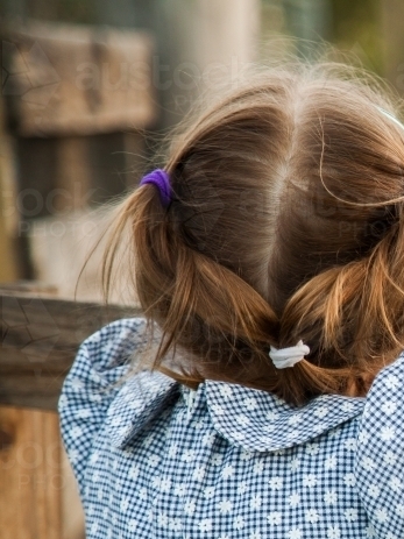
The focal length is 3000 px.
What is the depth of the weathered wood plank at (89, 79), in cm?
273.4
